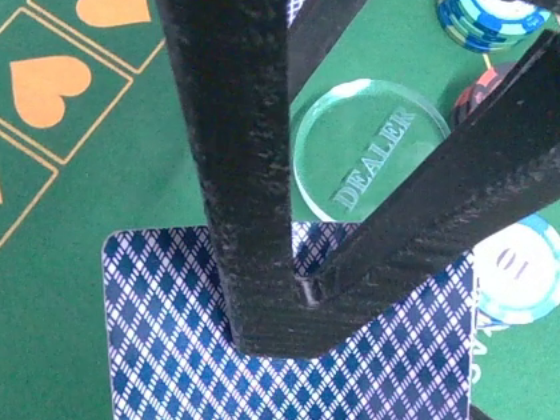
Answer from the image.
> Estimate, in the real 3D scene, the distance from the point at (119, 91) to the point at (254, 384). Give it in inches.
6.2 inches
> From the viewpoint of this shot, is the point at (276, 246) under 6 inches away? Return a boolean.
true
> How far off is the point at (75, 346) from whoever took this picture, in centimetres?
18.1 centimetres
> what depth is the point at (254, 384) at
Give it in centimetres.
7.8 centimetres
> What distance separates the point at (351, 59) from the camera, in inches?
8.4 inches
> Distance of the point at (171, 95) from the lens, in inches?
8.2 inches
